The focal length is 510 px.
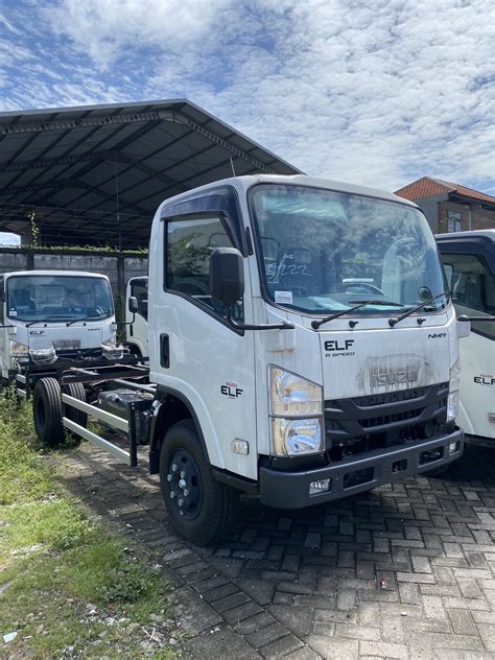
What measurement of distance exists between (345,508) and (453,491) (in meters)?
1.12

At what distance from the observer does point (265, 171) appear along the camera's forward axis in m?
17.8

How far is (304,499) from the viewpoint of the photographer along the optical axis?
2994 millimetres

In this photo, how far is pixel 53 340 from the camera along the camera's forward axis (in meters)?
7.72

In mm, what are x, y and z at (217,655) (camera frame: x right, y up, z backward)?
(-153, -1671, -2629)

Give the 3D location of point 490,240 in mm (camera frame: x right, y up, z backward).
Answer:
(2222, 817, -4684)

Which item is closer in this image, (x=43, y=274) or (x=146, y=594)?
(x=146, y=594)

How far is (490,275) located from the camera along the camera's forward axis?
183 inches

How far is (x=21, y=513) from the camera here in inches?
172

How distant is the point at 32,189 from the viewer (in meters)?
22.8

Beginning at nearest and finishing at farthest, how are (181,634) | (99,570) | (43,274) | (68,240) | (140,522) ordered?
(181,634), (99,570), (140,522), (43,274), (68,240)

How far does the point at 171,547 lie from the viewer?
378cm

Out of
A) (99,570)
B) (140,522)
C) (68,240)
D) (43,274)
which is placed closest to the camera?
(99,570)

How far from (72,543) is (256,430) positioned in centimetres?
180

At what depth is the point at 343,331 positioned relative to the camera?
10.4ft

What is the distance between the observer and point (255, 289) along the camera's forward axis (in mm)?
3119

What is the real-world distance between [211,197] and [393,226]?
139cm

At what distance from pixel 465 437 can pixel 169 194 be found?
63.2 feet

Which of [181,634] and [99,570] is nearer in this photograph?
[181,634]

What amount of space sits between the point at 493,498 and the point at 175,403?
9.74ft

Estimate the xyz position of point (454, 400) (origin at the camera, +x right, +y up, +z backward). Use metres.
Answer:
(1.59, -0.54, -3.94)

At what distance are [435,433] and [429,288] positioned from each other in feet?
3.58

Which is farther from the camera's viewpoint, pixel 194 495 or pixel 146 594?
pixel 194 495
